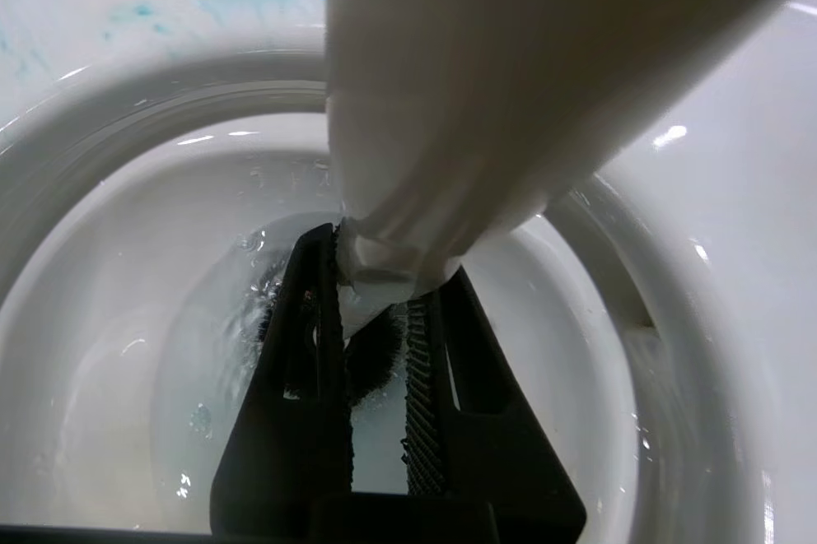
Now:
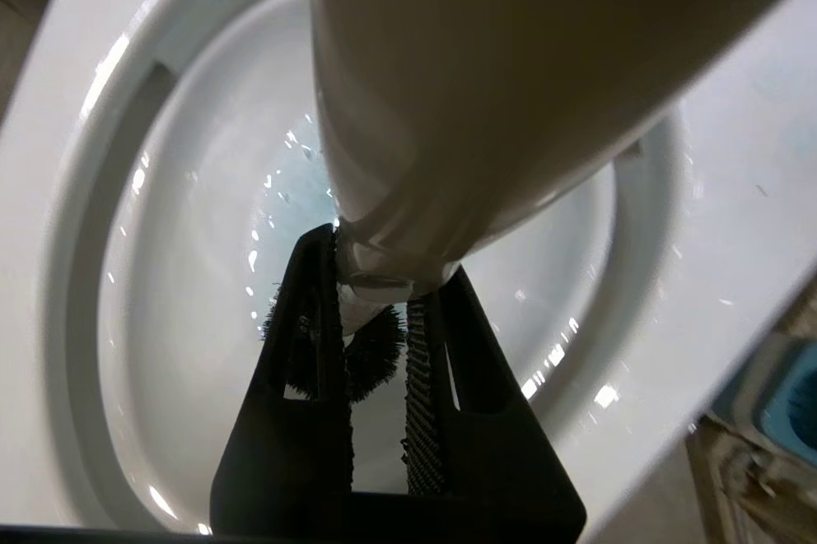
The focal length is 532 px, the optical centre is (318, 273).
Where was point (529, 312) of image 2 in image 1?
hidden
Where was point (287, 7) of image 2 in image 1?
[107, 213]
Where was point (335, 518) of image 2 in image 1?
on the gripper
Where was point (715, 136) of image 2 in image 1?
[777, 348]
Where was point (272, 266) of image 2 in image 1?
[196, 508]
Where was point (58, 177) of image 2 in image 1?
out of view
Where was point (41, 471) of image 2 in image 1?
out of view
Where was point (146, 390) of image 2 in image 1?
out of view
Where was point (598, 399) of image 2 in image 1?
out of view
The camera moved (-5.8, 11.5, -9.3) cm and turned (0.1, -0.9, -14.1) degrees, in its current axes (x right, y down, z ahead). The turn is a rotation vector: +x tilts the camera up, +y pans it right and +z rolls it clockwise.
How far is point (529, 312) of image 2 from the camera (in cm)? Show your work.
Same point in image 1: hidden, so can't triangulate
Depth by eye: about 32.1 cm
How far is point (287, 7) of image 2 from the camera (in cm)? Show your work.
Same point in image 1: (107, 213)
Lens distortion: small
Corrected for the turn = (107, 213) rotated by (-0.1, 0.9, 14.1) degrees = (137, 166)
Disparity in y = 166 - 7 = 159 px
Pixels from centre = 166 - 273 = -107 px
Depth = (focal length * move down - pixels from centre * move ahead) / disparity = (532 * 11.5 - (-107) * (-9.3)) / 159 = (6118 - 995.1) / 159 = 5122.9 / 159 = 32.2 cm
